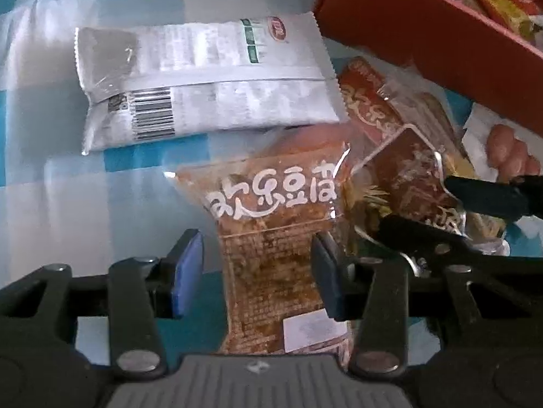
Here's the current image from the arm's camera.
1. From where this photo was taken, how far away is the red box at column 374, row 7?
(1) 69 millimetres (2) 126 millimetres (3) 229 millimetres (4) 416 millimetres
(3)
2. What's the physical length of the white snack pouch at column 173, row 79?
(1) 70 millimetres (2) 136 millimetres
(2)
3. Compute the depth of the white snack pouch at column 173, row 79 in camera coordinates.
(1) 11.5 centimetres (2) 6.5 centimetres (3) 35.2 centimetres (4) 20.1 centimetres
(4)
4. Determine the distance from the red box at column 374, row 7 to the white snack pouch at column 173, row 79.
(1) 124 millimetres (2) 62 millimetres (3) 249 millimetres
(1)
